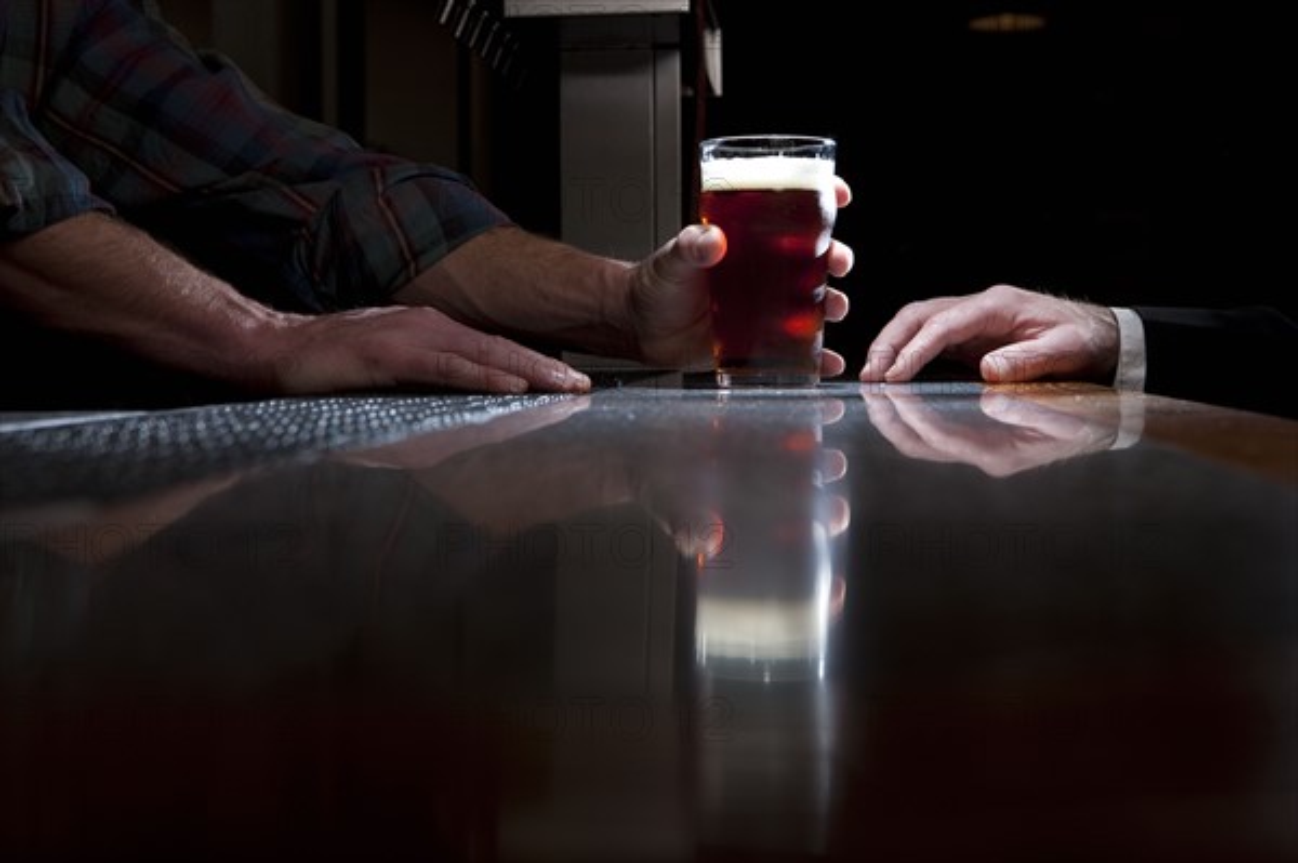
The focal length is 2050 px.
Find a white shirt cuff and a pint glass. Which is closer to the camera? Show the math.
White shirt cuff: at (1130, 351), depth: about 141.9 cm
Pint glass: at (769, 254), depth: about 122.4 cm
Comparison: 122.4 < 141.9
Closer: pint glass
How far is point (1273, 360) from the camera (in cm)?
149.5
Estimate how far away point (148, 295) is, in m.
1.364
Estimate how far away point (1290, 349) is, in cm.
149.9
